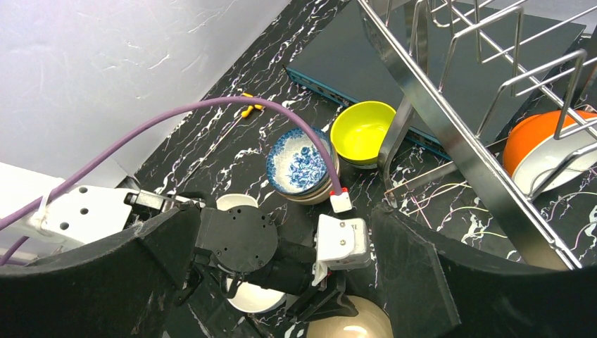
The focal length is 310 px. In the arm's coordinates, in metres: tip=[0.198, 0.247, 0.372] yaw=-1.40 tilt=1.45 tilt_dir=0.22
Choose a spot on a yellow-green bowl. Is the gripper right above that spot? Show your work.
Yellow-green bowl: at (361, 124)
Spot straight below the gripper: (388, 308)
Offset right in the picture ≈ 0.009 m, ignoring height (the point only appears left of the landing spot because of the viewpoint)
Offset up in the picture ≈ 0.289 m
Picture right, in the arm's axes = (cos(yaw), sin(yaw)) = (cos(-1.40), sin(-1.40)) = (0.170, -0.985)
Picture up, in the arm's axes = (-sin(yaw), cos(yaw)) = (0.985, 0.170)
Move = offset right × picture right + offset up × picture up = 0.009 × (0.170, -0.985) + 0.289 × (0.985, 0.170) = (0.286, 0.040) m
New position = tip + move = (0.198, 0.247) + (0.286, 0.040) = (0.484, 0.287) m
Length of the move = √(0.286² + 0.040²) = 0.289 m
Lined up (within 0.02 m)? 0.289 ≥ 0.02, so no
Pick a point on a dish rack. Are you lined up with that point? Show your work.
Dish rack: at (400, 55)
Spot straight below the gripper: (388, 308)
Offset right in the picture ≈ 0.070 m
Offset up in the picture ≈ 0.063 m
Picture right, in the arm's axes = (cos(yaw), sin(yaw)) = (cos(-1.40), sin(-1.40)) = (0.170, -0.985)
Picture up, in the arm's axes = (-sin(yaw), cos(yaw)) = (0.985, 0.170)
Move = offset right × picture right + offset up × picture up = 0.070 × (0.170, -0.985) + 0.063 × (0.985, 0.170) = (0.074, -0.058) m
New position = tip + move = (0.198, 0.247) + (0.074, -0.058) = (0.272, 0.189) m
Length of the move = √(0.074² + (-0.058)²) = 0.094 m
Lined up (within 0.02 m)? 0.094 ≥ 0.02, so no
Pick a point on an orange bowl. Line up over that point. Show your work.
Orange bowl: at (536, 151)
Spot straight below the gripper: (388, 308)
Offset right in the picture ≈ 0.208 m
Offset up in the picture ≈ 0.139 m
Picture right, in the arm's axes = (cos(yaw), sin(yaw)) = (cos(-1.40), sin(-1.40)) = (0.170, -0.985)
Picture up, in the arm's axes = (-sin(yaw), cos(yaw)) = (0.985, 0.170)
Move = offset right × picture right + offset up × picture up = 0.208 × (0.170, -0.985) + 0.139 × (0.985, 0.170) = (0.172, -0.181) m
New position = tip + move = (0.198, 0.247) + (0.172, -0.181) = (0.370, 0.066) m
Length of the move = √(0.172² + (-0.181)²) = 0.250 m
Lined up before the move (within 0.02 m)? 0.250 ≥ 0.02, so no
